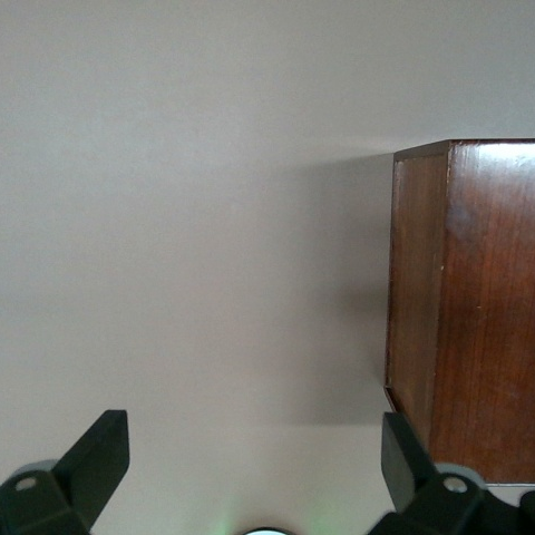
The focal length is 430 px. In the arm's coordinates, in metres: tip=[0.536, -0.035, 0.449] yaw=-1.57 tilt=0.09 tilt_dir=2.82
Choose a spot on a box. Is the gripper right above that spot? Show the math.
Box: pixel (524, 311)
Going straight down, the gripper lands at: (284, 259)
Error right in the image ≈ 0.232 m
Error up in the image ≈ -0.022 m
Image right, in the arm's axes = (cos(yaw), sin(yaw)) = (cos(-1.57), sin(-1.57)) = (0.001, -1.000)
Image up, in the arm's axes = (-sin(yaw), cos(yaw)) = (1.000, 0.001)
Move = error right × image right + error up × image up = 0.232 × (0.001, -1.000) + (-0.022) × (1.000, 0.001) = (-0.022, -0.232) m
Goal = tip + move = (0.536, -0.035) + (-0.022, -0.232) = (0.514, -0.267) m
Distance to move = √((-0.022)² + (-0.232)²) = 0.233 m
Lined up (within 0.02 m)? 0.233 ≥ 0.02, so no
